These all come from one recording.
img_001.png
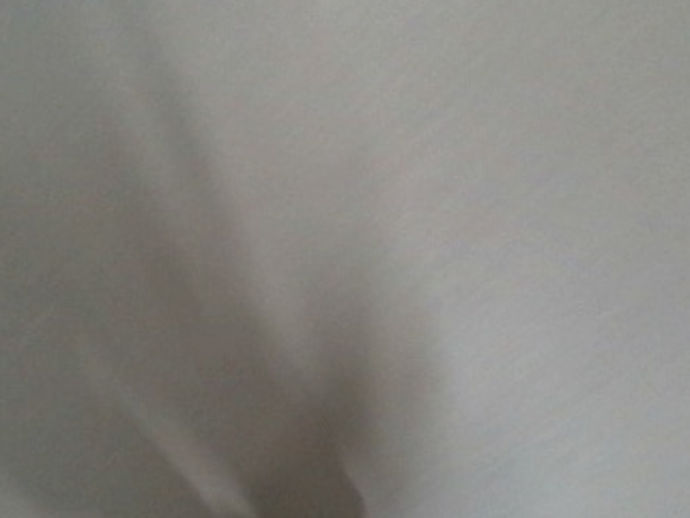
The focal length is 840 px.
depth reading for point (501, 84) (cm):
14.9
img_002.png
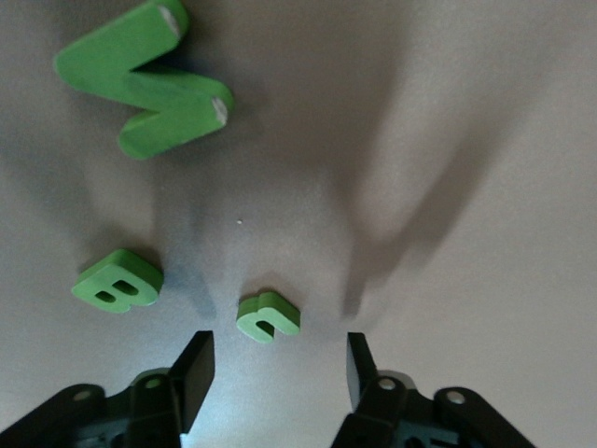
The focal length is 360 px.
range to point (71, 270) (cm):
14.1
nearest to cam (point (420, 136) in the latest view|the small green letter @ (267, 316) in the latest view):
point (420, 136) in the latest view
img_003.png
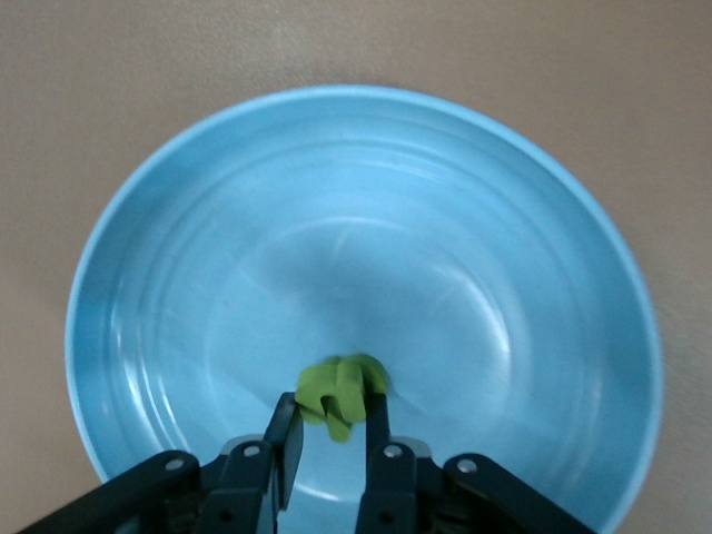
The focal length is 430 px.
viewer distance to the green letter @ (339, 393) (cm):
14.5
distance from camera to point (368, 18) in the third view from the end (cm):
14.5
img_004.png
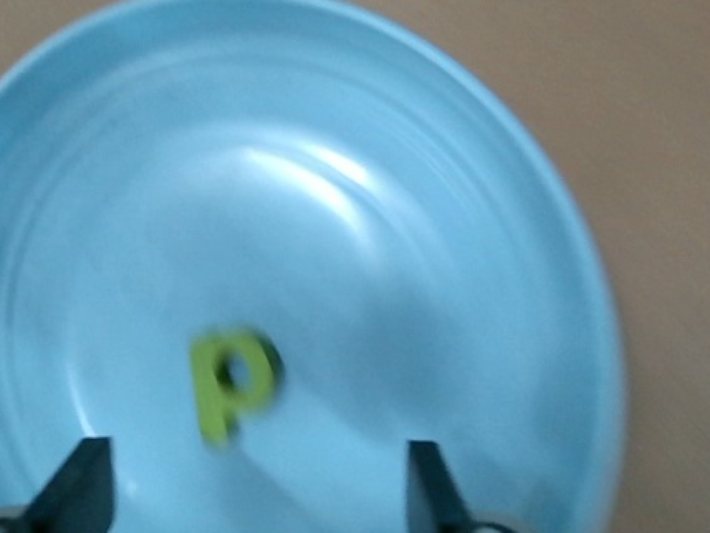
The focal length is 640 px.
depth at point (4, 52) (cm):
19.7
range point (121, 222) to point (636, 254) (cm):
14.5
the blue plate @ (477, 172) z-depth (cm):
16.3
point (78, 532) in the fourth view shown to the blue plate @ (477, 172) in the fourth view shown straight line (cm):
12.2
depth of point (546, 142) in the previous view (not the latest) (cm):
14.5
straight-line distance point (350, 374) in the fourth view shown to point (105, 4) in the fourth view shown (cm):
13.5
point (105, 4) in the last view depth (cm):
19.0
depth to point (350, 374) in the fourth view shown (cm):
18.2
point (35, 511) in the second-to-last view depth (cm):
20.1
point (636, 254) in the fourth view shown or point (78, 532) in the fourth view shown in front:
point (78, 532) in the fourth view shown
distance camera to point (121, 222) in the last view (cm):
19.0
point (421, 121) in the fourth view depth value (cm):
16.5
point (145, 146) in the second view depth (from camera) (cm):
9.3
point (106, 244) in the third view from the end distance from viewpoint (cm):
13.0
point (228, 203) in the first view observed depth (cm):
14.8
